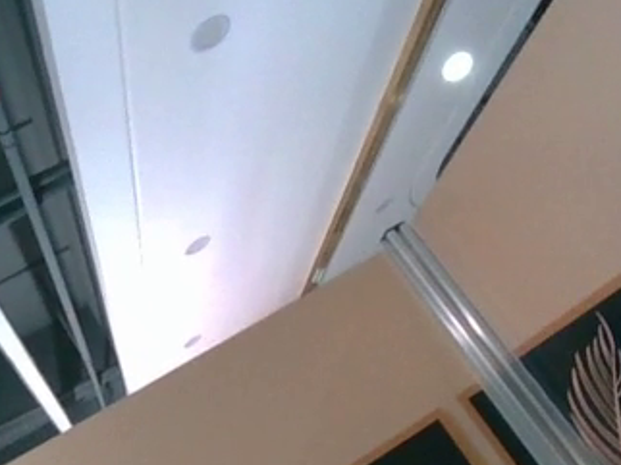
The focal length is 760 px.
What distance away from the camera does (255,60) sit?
2581 mm

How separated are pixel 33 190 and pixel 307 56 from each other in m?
1.08

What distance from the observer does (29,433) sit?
469.5 centimetres

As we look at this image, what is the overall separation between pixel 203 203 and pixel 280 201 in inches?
23.26

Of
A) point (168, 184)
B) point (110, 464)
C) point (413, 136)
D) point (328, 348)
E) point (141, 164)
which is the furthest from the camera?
point (413, 136)

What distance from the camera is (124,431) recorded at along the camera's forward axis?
82.0 cm

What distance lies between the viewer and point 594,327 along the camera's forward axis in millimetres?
779

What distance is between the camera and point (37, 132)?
11.077ft

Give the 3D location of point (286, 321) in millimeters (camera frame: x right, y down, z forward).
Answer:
(-30, 107, 915)

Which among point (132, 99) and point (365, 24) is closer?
point (132, 99)

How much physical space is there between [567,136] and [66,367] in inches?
190.16

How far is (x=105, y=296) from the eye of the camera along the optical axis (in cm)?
340.3

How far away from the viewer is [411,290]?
966 millimetres

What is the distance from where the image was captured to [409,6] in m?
2.95

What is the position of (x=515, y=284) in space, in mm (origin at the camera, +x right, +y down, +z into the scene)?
(218, 58, 852)

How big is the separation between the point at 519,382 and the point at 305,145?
8.357ft

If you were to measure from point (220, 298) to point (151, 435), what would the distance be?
3599 mm

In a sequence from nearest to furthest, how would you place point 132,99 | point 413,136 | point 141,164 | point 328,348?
point 328,348 → point 132,99 → point 141,164 → point 413,136

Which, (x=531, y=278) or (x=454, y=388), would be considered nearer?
(x=531, y=278)

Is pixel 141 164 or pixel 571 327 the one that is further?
pixel 141 164

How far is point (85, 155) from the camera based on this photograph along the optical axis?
94.77 inches

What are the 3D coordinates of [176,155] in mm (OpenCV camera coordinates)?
(-490, -279, 2770)

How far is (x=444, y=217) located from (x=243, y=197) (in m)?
2.59
